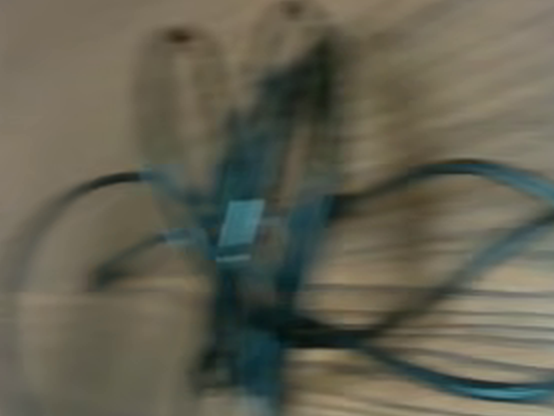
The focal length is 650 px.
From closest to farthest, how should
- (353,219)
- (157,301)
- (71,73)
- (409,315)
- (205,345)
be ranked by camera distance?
(409,315), (353,219), (205,345), (157,301), (71,73)

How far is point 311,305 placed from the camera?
26.0 centimetres

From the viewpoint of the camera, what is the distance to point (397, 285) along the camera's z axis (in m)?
0.230

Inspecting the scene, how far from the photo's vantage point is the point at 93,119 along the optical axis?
0.424m

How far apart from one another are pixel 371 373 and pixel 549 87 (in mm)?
115

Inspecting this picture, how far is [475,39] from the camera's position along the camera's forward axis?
0.730 ft

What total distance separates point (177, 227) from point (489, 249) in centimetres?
17.9

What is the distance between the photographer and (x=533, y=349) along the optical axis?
0.618 feet

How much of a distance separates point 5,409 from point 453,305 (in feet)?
1.212

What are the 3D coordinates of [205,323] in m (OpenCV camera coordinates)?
(-0.033, 0.055, 0.309)

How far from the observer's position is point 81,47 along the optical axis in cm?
45.4

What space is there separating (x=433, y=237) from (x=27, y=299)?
331 mm

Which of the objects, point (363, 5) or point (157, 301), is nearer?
point (363, 5)

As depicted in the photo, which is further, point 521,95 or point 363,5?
point 363,5

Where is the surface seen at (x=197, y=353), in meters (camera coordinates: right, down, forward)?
(-0.037, 0.070, 0.310)

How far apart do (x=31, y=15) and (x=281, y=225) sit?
34.7 centimetres

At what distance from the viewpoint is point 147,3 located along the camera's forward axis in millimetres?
396

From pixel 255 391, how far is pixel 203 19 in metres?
0.193

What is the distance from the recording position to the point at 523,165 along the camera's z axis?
7.92 inches

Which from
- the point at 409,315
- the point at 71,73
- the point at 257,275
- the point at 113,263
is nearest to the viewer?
the point at 409,315

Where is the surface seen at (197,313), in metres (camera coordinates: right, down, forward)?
(-0.038, 0.051, 0.315)

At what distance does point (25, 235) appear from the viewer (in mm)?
477

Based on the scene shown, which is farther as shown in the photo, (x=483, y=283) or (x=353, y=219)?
(x=353, y=219)
